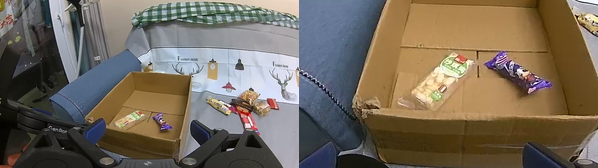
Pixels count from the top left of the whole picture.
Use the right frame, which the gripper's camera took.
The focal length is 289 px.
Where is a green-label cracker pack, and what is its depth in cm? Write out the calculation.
Pixel: (437, 80)
Endpoints: (428, 74), (448, 97)
Size in the image = √((448 − 428)² + (97 − 74)²) = 30 px
Real size ≈ 4.4 cm
Distance from the camera = focal length × real size / size in the image = 289 × 4.4 / 30 = 42.4 cm
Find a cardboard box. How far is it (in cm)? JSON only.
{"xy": [478, 136], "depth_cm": 30.9}
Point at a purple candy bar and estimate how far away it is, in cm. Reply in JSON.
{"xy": [518, 76], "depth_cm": 40.6}
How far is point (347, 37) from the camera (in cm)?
39.3
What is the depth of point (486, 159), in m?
0.352
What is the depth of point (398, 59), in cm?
47.8
